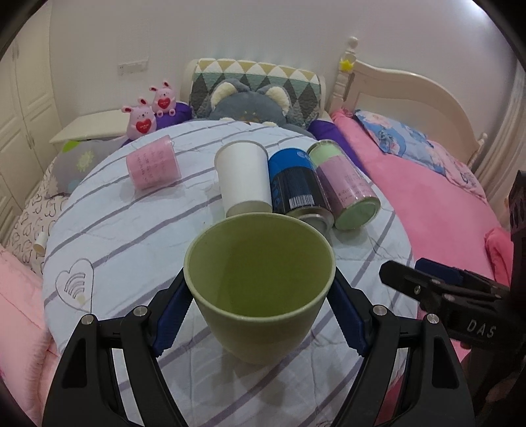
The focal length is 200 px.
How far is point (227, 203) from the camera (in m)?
0.21
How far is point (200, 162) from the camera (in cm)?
30.9
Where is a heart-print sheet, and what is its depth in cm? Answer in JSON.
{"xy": [117, 245], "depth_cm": 19.0}
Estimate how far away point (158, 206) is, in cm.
23.7
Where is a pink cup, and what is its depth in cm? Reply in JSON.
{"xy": [152, 165], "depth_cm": 22.9}
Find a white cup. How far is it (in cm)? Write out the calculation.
Pixel: (242, 162)
Edges: (218, 180), (268, 175)
Size in the image = sqrt((268 - 218)^2 + (180 - 175)^2) = 50 px
Real size ≈ 5.8 cm
Distance = focal length * real size / size in the image = 200 * 5.8 / 50 = 23.2 cm
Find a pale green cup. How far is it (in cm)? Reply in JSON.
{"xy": [260, 273], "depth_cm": 14.1}
